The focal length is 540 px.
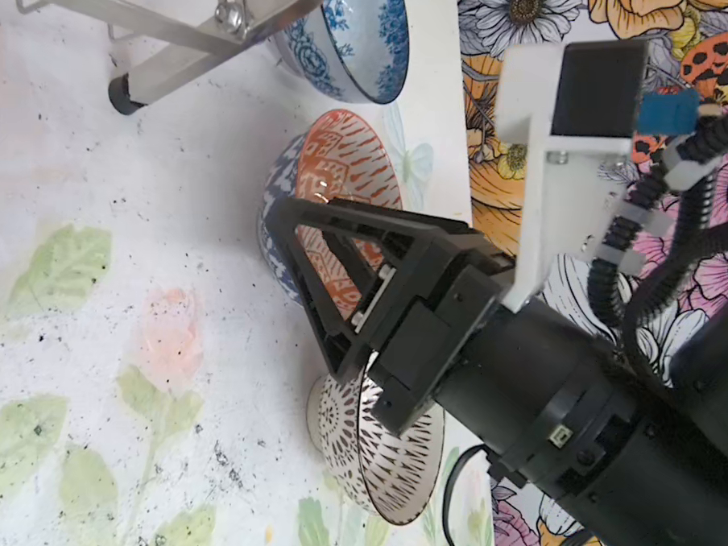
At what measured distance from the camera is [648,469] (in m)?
0.194

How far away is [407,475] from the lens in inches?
14.38

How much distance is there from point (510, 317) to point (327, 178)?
6.99 inches

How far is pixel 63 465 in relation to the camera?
0.658 ft

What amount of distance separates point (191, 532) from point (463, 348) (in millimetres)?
159

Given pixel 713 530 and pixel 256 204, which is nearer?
pixel 713 530

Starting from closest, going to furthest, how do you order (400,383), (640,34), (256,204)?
(400,383) → (256,204) → (640,34)

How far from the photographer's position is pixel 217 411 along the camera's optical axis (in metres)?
0.279

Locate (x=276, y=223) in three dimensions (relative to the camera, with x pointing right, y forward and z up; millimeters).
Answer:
(-41, 243, 21)

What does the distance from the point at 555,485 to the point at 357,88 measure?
0.224m

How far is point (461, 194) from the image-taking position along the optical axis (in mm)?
631

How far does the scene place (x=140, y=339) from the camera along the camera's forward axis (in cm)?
23.9

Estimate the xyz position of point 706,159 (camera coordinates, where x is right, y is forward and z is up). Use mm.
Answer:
(97, 178, 31)

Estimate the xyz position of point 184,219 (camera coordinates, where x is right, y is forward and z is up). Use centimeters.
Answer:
(-9.4, 27.0, 2.6)

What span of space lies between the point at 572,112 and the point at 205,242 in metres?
0.178

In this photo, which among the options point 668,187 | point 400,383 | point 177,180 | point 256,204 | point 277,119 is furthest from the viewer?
point 277,119

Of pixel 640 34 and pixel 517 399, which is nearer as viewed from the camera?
pixel 517 399

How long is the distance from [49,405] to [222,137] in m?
0.166

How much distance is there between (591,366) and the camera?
20.7cm

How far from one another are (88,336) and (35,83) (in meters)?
0.100

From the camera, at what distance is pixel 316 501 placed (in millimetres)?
347

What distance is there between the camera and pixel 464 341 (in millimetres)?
196
